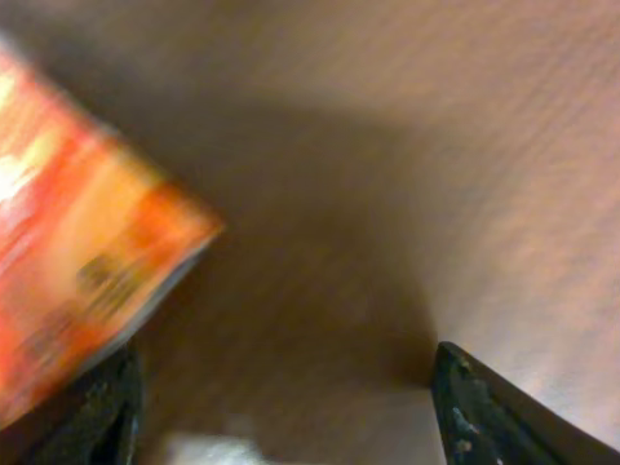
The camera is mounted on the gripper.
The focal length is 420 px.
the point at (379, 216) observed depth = 0.10 m
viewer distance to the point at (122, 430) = 0.08 m
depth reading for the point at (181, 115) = 0.10 m
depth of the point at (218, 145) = 0.10 m
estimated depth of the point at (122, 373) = 0.08 m
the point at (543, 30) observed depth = 0.10 m
